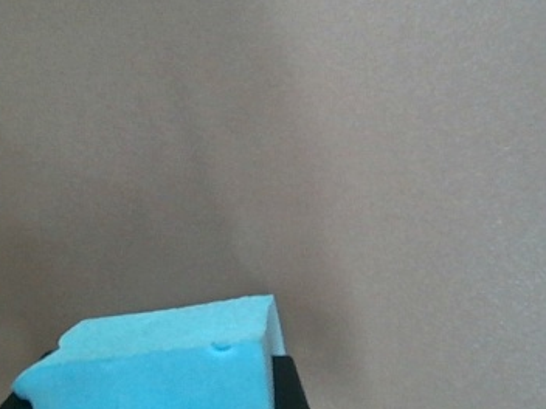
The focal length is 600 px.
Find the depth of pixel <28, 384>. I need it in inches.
The camera sees pixel <28, 384> at a depth of 4.8 inches.
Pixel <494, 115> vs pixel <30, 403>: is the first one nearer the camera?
No.
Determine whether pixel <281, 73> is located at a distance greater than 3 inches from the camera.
Yes.
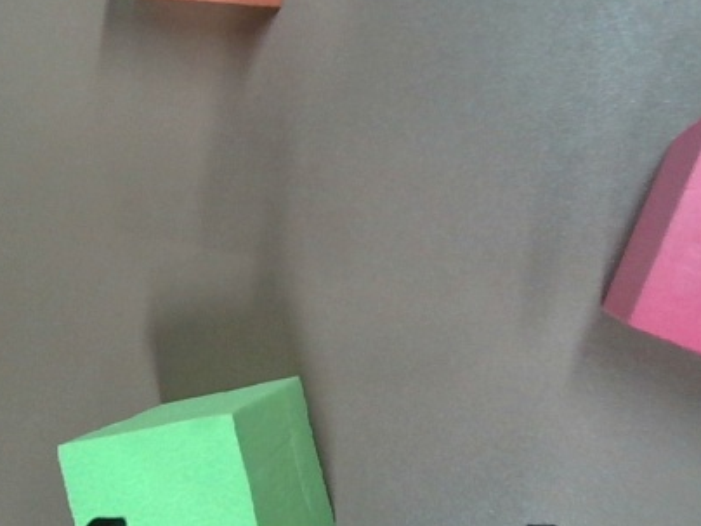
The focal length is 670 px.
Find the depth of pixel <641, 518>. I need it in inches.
The camera sees pixel <641, 518> at a depth of 8.7 inches.
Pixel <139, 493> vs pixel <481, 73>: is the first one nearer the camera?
Yes.
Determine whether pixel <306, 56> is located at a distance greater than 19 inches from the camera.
No.
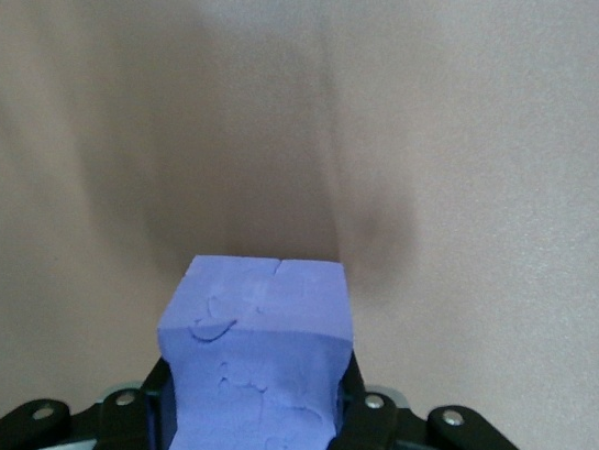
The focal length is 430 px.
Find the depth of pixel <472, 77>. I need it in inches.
The camera sees pixel <472, 77> at a depth of 6.2 inches.
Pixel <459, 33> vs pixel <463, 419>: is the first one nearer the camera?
No.
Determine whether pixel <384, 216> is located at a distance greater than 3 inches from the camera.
Yes.
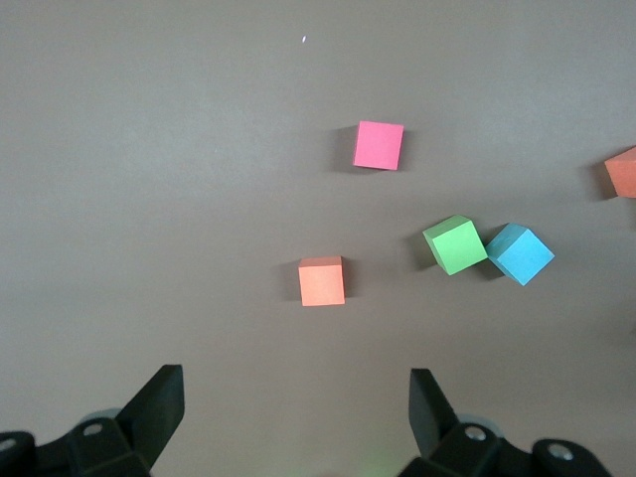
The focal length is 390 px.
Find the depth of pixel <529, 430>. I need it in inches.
The camera sees pixel <529, 430> at a depth of 26.2 inches.
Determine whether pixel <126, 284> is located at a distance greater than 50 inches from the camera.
No.
